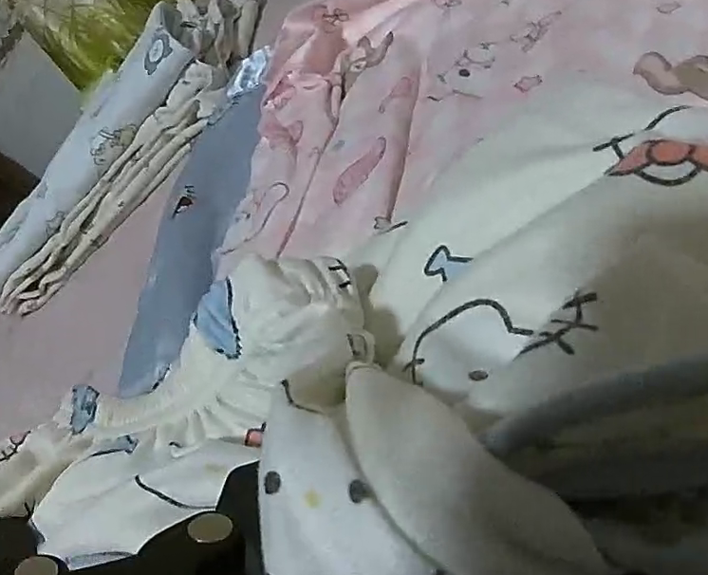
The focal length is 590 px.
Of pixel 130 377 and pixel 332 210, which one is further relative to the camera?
pixel 130 377

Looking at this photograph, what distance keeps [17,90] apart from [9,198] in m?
0.304

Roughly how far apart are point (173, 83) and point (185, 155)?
55 millimetres

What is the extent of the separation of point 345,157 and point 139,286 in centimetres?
16.6

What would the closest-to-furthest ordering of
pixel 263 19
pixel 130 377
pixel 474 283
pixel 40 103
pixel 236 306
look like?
pixel 474 283 → pixel 236 306 → pixel 130 377 → pixel 263 19 → pixel 40 103

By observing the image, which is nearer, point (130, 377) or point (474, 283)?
point (474, 283)

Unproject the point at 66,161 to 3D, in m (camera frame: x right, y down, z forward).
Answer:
(-0.244, -0.104, 0.445)

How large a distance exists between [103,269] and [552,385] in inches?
15.55

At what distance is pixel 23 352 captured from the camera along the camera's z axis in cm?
45.8

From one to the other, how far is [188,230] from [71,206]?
233 mm

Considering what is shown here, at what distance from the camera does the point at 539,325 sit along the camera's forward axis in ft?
0.265

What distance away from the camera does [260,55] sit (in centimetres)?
37.4

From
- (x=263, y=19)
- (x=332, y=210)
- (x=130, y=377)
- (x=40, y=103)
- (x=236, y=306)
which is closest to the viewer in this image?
(x=236, y=306)

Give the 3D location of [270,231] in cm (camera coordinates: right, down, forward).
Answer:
(-3.4, -2.3, 23.8)

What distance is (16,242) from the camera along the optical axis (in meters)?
0.477

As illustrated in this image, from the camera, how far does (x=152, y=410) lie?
0.508 feet

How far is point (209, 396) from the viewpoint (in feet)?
0.463

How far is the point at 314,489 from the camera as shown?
0.247ft

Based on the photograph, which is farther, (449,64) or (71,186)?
(71,186)

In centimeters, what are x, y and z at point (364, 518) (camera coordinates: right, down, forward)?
(0.1, 2.9, 7.0)

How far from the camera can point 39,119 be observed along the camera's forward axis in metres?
1.355

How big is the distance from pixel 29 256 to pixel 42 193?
6.1 centimetres

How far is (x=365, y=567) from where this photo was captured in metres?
0.069
